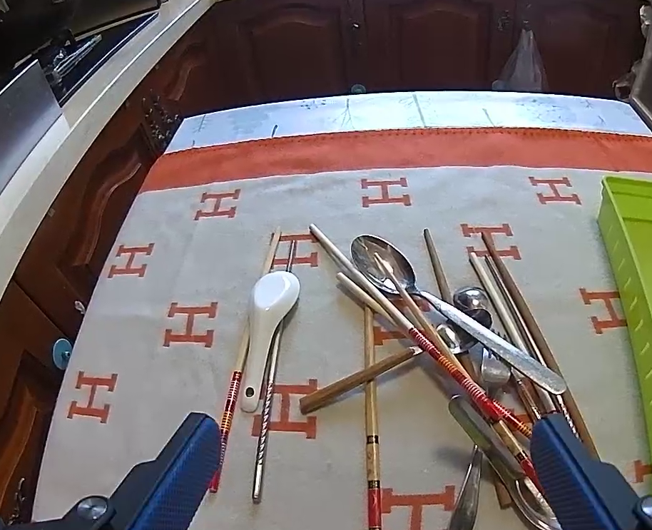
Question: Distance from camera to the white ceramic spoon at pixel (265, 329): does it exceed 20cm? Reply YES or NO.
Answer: YES.

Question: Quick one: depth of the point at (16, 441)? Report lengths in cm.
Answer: About 34.3cm.

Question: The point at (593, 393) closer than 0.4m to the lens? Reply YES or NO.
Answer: YES.

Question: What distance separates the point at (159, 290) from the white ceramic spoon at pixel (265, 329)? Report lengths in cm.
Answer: About 12.7cm.

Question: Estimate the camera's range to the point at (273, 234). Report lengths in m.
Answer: About 0.408m.

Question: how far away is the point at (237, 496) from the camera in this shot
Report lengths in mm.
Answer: About 257mm.

